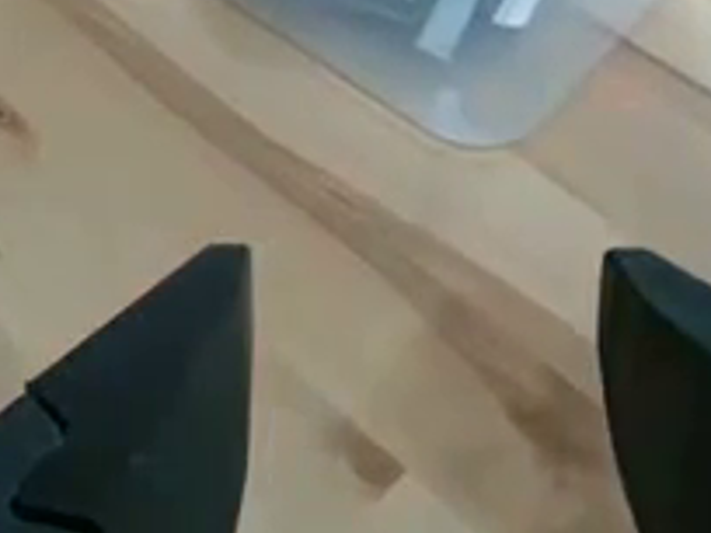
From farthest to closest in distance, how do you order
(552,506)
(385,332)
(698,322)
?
1. (385,332)
2. (552,506)
3. (698,322)

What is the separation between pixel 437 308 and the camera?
0.29 metres

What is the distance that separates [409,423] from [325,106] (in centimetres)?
9.8

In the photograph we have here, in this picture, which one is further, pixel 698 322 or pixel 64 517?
pixel 698 322

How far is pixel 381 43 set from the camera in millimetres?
334

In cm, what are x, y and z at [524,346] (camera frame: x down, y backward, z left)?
(1.9, -28.9, -4.2)

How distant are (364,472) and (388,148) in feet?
0.30

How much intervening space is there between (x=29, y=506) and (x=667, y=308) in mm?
51

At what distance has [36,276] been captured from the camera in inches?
11.76

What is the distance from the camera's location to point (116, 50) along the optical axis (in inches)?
13.21

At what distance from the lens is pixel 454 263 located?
301 millimetres

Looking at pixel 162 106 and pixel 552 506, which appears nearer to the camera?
pixel 552 506

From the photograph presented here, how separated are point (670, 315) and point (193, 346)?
3.7 cm

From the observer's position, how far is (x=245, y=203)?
0.31 meters

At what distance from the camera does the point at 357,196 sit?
31.1cm

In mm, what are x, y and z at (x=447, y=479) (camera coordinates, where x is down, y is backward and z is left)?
(49, -273, -21)

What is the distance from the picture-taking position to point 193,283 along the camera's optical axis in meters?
0.10

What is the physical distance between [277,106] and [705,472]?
0.25 meters

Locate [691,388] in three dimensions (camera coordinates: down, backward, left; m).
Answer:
(0.009, -0.085, -0.025)

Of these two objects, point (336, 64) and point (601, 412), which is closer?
point (601, 412)

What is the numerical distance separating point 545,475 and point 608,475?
0.01 m

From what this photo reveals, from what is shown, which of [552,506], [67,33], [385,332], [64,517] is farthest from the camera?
[67,33]

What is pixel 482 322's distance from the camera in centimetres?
29.2
